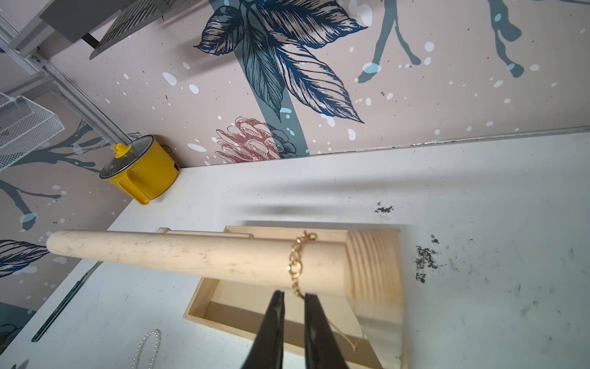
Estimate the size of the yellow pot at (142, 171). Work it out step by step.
True size ~ 15.5 cm
Edges: (125, 192), (157, 143)
Apparent size = sqrt((157 - 125)**2 + (192 - 143)**2) = 59 px
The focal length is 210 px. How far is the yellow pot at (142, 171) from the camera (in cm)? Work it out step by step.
Depth = focal length * true size / apparent size = 210 * 15.5 / 59 = 55.2 cm
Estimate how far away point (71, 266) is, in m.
0.60
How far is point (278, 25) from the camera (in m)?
0.36
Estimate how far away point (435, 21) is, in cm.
30.2
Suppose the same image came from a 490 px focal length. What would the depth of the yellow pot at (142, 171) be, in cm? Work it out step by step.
Depth = focal length * true size / apparent size = 490 * 15.5 / 59 = 128.7 cm
